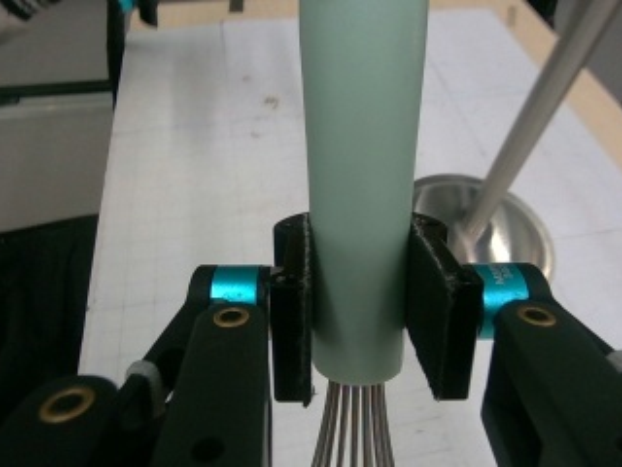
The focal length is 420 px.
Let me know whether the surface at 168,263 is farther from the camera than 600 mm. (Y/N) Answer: N
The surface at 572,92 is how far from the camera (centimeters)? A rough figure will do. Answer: About 50 cm
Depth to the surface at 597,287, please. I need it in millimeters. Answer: About 343 mm
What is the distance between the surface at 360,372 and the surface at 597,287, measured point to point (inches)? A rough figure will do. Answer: About 13 in
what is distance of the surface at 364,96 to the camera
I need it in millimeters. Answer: About 75 mm
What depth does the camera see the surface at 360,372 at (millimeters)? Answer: About 92 mm
